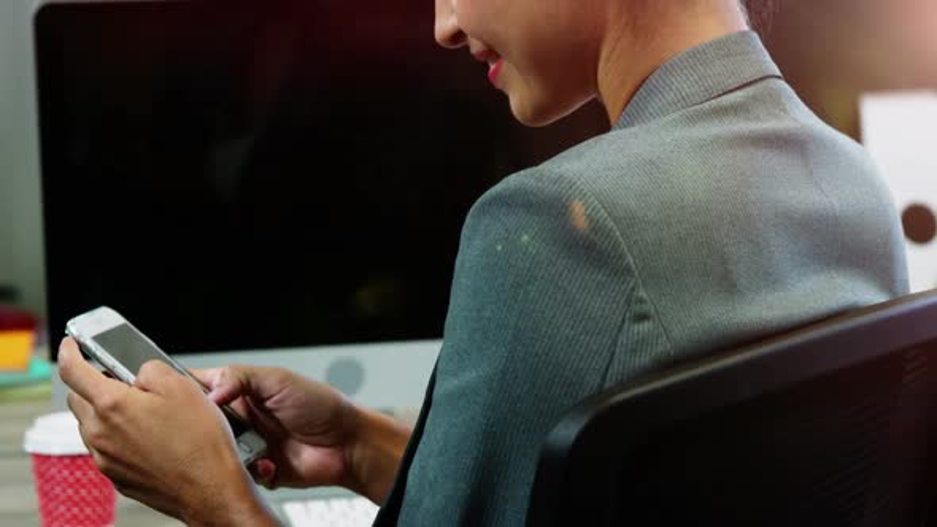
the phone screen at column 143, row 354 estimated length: 9.5 centimetres.
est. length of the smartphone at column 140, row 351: 12.5 centimetres.
